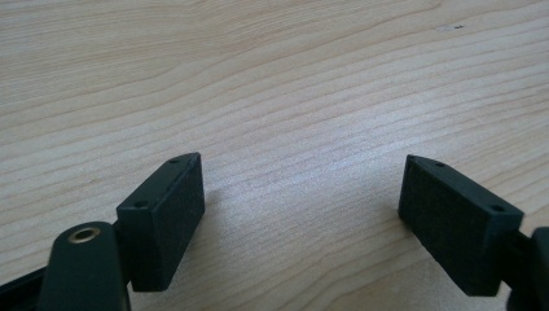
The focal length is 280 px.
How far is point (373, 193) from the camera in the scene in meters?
0.107

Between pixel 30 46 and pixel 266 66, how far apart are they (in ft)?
0.393

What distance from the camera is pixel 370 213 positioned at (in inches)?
4.04

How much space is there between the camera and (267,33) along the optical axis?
5.93 inches

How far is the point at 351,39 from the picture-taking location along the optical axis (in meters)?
0.149

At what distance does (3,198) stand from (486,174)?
7.17 inches

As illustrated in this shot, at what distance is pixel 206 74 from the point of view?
0.137 metres

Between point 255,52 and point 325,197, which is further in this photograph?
point 255,52

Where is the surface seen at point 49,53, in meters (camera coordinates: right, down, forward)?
(-0.112, -0.051, 0.139)

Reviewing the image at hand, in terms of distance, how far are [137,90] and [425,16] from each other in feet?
0.523

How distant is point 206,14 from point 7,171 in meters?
0.118

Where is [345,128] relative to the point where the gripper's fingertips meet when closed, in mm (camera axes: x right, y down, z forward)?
(21, -19, 8)

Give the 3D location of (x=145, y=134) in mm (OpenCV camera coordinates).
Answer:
(-55, -9, 120)

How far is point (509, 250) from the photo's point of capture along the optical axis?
0.074 m

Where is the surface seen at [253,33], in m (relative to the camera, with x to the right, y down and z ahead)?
(-0.012, -0.066, 0.151)

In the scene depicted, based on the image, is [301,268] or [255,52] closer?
[301,268]

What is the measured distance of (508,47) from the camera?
5.83 inches

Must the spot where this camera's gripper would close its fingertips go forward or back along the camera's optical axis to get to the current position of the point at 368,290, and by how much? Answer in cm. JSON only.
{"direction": "back", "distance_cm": 2.3}

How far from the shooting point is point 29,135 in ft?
0.378

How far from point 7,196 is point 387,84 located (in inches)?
6.34

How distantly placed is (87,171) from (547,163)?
7.23 inches

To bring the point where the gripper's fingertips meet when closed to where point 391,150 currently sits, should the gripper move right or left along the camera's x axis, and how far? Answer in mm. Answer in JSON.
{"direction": "right", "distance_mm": 39}

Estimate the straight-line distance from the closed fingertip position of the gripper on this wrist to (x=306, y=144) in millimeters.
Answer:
13

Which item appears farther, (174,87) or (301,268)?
(174,87)

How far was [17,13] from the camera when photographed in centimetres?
15.1
